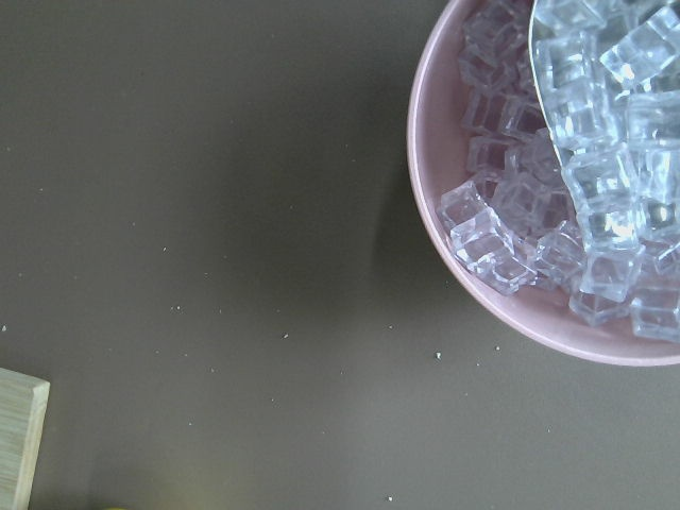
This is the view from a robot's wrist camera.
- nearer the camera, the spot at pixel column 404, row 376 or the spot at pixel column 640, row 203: The spot at pixel column 640, row 203
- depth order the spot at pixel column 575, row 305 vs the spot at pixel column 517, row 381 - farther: The spot at pixel column 517, row 381
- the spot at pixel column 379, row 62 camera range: 312 millimeters
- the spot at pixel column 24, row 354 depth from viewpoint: 336 millimeters
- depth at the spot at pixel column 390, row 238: 317 millimeters
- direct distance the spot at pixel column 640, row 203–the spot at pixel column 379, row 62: 173 millimeters
